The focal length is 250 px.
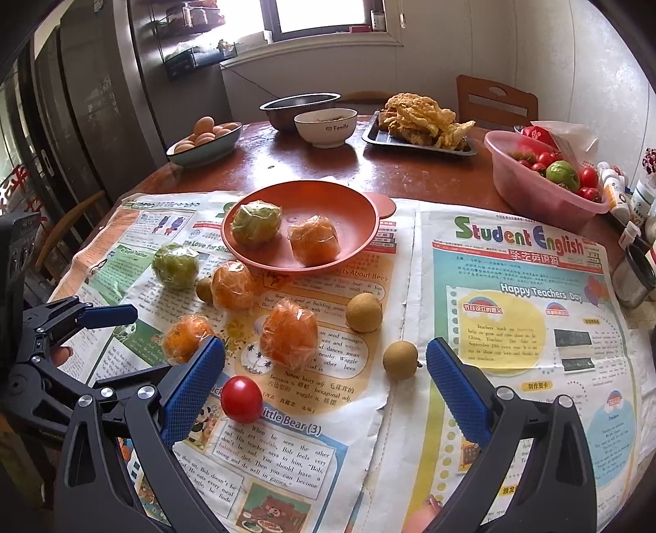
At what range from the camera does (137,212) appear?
0.353 metres

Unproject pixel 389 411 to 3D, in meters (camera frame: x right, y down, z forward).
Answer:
(0.039, 0.086, 0.134)

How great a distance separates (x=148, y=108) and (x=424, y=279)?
1.003m

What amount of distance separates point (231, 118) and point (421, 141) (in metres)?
1.171

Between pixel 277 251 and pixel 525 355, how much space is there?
23.4 cm

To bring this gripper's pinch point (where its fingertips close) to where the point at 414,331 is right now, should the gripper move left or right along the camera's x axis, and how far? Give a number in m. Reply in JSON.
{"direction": "right", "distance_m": 0.063}

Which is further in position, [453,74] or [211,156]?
[453,74]

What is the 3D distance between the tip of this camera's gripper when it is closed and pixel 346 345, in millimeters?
45

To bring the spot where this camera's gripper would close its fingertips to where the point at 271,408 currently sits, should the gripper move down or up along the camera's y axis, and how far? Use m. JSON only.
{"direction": "down", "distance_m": 0.052}

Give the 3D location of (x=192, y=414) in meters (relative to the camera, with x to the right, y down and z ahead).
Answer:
(-0.049, 0.054, 0.073)

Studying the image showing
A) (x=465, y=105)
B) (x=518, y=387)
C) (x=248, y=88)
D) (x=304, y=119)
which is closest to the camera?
(x=518, y=387)

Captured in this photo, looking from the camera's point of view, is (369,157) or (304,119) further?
(304,119)

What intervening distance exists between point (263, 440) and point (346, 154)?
404mm

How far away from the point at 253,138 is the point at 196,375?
59.0 cm

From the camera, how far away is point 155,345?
0.584 ft

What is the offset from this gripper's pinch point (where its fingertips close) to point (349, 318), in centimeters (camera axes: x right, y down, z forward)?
(1.5, -0.5, 3.6)

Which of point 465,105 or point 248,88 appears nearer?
point 465,105

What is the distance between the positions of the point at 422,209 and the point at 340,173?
14.0 cm

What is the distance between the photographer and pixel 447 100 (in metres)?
0.931

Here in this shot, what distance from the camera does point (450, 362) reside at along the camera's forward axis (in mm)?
88

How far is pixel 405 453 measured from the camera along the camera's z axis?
0.113m

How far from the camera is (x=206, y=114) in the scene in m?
0.912

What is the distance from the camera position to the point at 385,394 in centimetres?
14.1

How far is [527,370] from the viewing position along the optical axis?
5.11 inches

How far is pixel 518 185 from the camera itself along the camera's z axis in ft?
0.721

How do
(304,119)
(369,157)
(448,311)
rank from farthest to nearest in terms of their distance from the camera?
(304,119), (369,157), (448,311)

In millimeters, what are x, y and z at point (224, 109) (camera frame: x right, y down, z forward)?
(-523, -838, 1033)
